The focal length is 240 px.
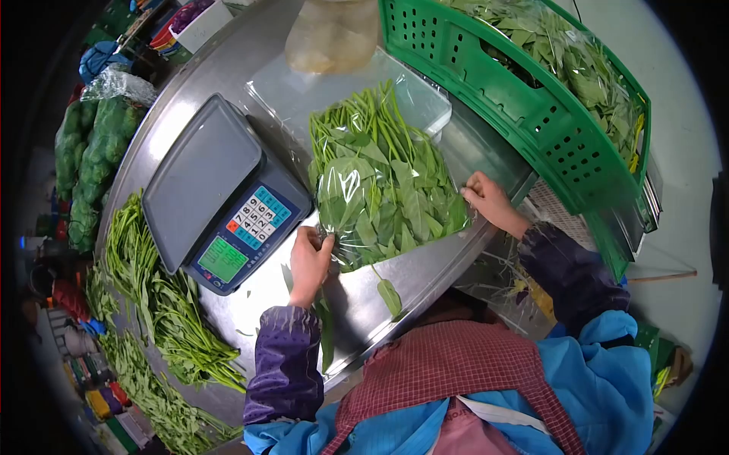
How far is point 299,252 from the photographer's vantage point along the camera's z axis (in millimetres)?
382

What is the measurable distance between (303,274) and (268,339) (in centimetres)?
11.9

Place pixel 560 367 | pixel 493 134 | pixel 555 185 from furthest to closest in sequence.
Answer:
1. pixel 493 134
2. pixel 555 185
3. pixel 560 367

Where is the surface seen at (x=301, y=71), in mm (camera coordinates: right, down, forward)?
(-175, -399, 465)

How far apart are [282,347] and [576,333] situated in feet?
1.406

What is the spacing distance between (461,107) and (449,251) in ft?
1.078

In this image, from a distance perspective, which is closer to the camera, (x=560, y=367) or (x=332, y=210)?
(x=560, y=367)

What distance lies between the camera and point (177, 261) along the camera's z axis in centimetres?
34.9

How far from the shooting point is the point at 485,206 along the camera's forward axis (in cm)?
36.5

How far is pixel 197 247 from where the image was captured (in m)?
0.369

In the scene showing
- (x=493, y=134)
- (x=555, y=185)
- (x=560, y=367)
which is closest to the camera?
(x=560, y=367)

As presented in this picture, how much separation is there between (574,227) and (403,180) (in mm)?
905

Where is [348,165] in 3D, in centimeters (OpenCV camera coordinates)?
(-4.0, -11.6, 39.6)

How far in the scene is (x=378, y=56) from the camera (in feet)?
1.505

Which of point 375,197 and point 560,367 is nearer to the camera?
point 560,367

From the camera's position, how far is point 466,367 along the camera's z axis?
0.202 meters

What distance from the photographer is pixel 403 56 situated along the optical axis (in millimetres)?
442

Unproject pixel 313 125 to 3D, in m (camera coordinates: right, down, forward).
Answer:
(-0.119, -0.216, 0.433)

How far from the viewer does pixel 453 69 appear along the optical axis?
14.59 inches

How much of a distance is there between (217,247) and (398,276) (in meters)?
0.371

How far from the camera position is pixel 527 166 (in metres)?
0.419

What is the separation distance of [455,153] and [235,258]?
64.5 cm

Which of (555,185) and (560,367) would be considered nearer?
(560,367)
